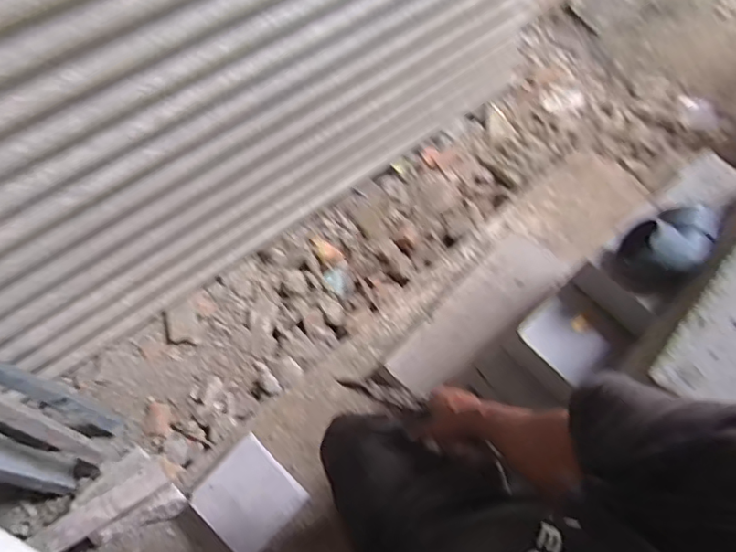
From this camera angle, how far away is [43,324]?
1190 millimetres

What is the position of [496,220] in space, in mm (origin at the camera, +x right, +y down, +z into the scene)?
(398, -172, 1741)

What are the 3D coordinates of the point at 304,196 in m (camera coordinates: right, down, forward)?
(-0.179, -0.226, 1.530)

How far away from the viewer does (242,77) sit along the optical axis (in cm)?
113.2

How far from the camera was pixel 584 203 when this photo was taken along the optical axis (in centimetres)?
181.0

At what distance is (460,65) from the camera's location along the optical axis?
5.535 feet

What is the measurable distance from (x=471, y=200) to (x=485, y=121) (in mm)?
306

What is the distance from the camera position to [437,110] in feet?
5.834

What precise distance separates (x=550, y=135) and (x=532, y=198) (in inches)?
11.35

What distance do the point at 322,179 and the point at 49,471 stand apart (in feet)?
3.258

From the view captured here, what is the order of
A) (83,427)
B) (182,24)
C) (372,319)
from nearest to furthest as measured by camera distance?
(182,24)
(83,427)
(372,319)

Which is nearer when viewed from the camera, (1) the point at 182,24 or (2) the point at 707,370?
(2) the point at 707,370

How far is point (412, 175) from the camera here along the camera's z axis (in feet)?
5.890

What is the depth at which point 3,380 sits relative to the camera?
1018 millimetres

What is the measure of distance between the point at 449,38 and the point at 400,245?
1.988ft

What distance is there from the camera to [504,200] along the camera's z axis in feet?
5.890

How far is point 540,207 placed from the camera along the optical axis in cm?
177.2

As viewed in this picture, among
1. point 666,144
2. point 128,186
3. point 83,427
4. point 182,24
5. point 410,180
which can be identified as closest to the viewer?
point 182,24

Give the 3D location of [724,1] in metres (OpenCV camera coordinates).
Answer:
(1.415, -1.097, 2.311)

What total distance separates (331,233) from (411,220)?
261 mm

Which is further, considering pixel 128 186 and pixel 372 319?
pixel 372 319

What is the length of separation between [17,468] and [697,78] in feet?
8.208

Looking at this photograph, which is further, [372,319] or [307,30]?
[372,319]
